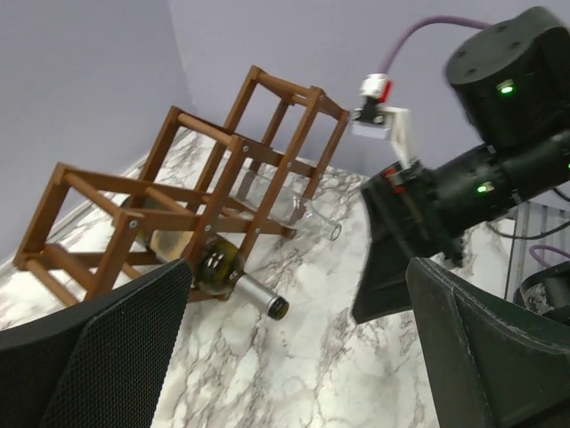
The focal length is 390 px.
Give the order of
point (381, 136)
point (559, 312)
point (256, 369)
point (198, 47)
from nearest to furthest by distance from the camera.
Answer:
point (381, 136) < point (559, 312) < point (256, 369) < point (198, 47)

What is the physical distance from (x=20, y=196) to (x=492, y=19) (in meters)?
0.775

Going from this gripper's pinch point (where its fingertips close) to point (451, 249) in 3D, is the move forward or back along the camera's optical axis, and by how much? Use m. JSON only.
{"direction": "forward", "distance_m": 0.133}

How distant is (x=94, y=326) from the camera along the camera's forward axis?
88 millimetres

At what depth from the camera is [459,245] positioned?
29.5 cm

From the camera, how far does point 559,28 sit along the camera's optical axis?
0.667 feet

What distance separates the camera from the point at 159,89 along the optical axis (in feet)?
2.756

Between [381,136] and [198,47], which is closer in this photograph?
[381,136]

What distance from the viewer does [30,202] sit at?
2.187 feet

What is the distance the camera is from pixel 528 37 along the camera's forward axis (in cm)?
21.2

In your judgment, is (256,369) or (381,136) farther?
(256,369)

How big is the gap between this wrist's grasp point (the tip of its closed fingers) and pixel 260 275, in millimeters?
462

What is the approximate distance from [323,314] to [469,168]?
13.18 inches

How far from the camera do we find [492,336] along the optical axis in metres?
0.078

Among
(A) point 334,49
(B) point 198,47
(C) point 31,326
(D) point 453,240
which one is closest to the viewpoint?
(C) point 31,326

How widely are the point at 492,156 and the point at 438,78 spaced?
41.5cm

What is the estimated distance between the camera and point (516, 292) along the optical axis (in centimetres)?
53.9

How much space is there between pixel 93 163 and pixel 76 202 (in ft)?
0.260

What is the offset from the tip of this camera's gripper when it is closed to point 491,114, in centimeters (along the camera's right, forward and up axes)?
(12.6, 8.6, 8.4)

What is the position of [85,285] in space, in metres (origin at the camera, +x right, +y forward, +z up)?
(-0.202, 0.409, -0.073)

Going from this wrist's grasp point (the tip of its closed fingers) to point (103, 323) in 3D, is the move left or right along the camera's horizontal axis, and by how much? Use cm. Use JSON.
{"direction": "left", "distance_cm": 4.7}

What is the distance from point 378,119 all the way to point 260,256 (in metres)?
0.374

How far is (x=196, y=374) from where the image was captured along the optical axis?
1.633ft

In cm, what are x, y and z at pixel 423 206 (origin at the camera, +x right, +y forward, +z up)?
(10.3, 27.8, 0.6)

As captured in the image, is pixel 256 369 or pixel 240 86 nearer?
pixel 256 369

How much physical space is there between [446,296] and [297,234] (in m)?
0.557

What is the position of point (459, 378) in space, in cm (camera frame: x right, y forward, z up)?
(4.6, 9.7, -4.3)
